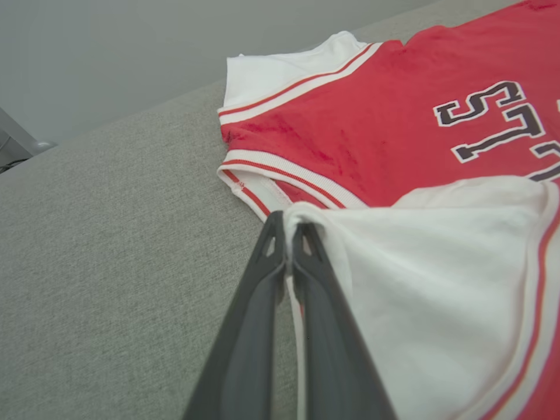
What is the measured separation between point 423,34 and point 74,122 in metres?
0.560

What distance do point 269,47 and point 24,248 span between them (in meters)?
0.478

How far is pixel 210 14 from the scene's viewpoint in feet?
1.434

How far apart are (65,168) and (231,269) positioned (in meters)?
0.206

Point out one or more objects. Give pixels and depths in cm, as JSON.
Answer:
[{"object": "sleeve", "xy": [429, 275], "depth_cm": 11.9}]

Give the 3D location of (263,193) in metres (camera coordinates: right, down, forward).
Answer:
(-0.010, -0.011, 0.175)

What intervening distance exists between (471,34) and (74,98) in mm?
570

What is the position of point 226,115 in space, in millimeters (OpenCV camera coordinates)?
(-42, -75, 219)

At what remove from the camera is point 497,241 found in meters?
0.120

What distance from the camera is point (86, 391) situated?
0.461 ft

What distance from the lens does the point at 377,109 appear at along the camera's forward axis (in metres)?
0.206

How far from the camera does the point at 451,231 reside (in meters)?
0.121

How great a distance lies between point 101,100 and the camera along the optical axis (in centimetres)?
48.1

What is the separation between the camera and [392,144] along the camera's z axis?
0.611 ft

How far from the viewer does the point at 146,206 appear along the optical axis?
0.199m

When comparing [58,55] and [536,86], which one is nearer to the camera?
[536,86]

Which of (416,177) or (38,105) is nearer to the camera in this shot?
(416,177)

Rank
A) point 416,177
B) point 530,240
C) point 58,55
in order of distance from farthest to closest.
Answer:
1. point 58,55
2. point 416,177
3. point 530,240
